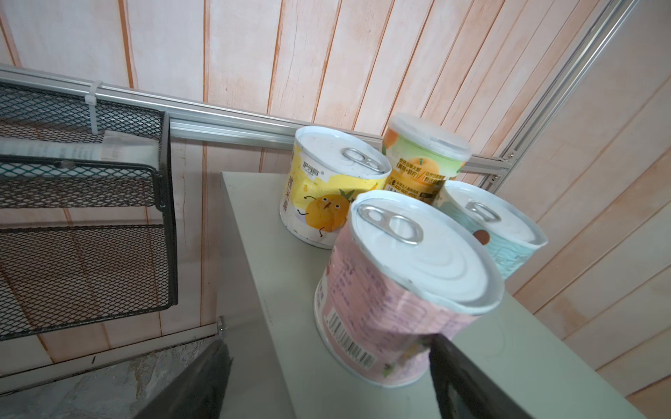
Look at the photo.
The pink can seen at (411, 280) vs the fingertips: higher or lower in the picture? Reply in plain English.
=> The pink can seen at (411, 280) is higher in the picture.
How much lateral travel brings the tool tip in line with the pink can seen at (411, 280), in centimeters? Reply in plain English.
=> Centering the tool tip on the pink can seen at (411, 280) calls for a sideways translation of 3.2 cm to the right.
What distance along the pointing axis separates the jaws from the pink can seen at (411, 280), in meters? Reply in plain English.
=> Along the gripper's pointing direction, the pink can seen at (411, 280) lies ahead of the fingertips by 0.007 m.
